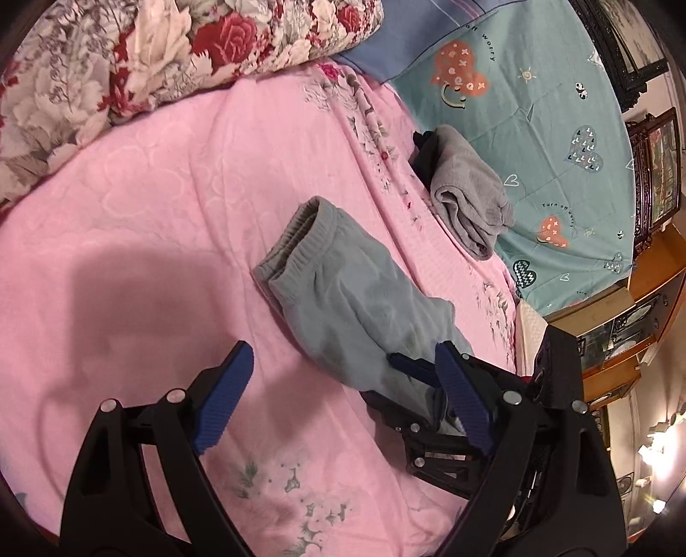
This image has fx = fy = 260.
The pink bedsheet at (x=150, y=214) from the teal heart-print cover at (x=536, y=129), distance? -> The distance of the pink bedsheet at (x=150, y=214) from the teal heart-print cover at (x=536, y=129) is about 78.9cm.
Tell me the distance between the camera and the pink bedsheet at (x=150, y=214). -> Looking through the camera, the pink bedsheet at (x=150, y=214) is about 12.3cm away.
How far is the folded grey garment at (x=467, y=197) from where the picture was taken? -> Judging by eye, the folded grey garment at (x=467, y=197) is 43.2cm from the camera.
How far is the teal heart-print cover at (x=536, y=129) from where the picture was taken? -> The teal heart-print cover at (x=536, y=129) is at a depth of 47.2cm.
Which is farther out, the point at (x=406, y=208) or the point at (x=438, y=303)? -> Of the point at (x=406, y=208) and the point at (x=438, y=303), the one farther from the camera is the point at (x=406, y=208).
